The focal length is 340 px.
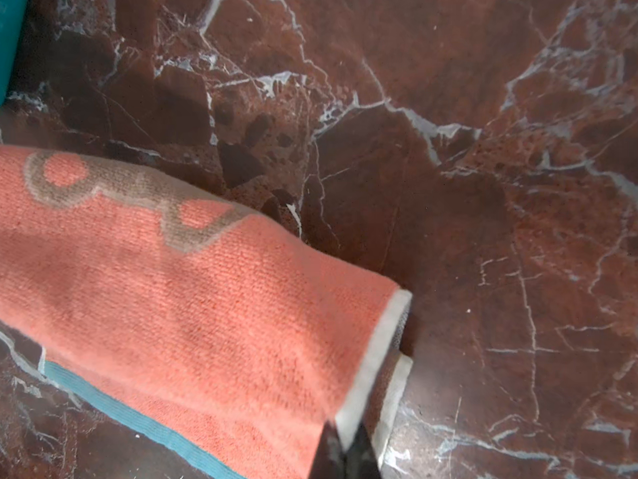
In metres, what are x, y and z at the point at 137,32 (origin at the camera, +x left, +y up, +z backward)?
(0.109, 0.118, -0.213)

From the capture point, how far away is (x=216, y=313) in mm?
119

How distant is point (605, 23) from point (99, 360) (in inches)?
9.03

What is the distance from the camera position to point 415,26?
0.153 metres

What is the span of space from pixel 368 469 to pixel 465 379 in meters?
0.107

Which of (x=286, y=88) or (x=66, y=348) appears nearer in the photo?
(x=66, y=348)

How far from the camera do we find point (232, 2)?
7.37 inches

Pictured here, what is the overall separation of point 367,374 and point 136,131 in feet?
0.677

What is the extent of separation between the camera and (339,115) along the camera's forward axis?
17.0 cm

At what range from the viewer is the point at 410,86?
156 mm

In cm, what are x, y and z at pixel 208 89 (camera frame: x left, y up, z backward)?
(6.2, 8.0, -19.8)

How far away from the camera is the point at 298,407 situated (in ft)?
0.314

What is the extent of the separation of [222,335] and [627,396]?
0.167 m

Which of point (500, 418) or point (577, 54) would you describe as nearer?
point (577, 54)

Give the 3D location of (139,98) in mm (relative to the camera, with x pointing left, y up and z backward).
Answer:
(110, 82, -218)

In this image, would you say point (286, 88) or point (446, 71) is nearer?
point (446, 71)

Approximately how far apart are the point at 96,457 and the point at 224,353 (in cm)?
24.0

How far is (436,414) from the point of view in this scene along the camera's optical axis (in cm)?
16.6

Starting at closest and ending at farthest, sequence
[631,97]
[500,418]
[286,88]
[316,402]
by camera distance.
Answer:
[316,402] < [631,97] < [500,418] < [286,88]

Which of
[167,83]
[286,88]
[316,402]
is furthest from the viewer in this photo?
[167,83]

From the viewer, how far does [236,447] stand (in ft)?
0.608

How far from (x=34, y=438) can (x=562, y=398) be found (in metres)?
0.386

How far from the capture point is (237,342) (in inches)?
4.41
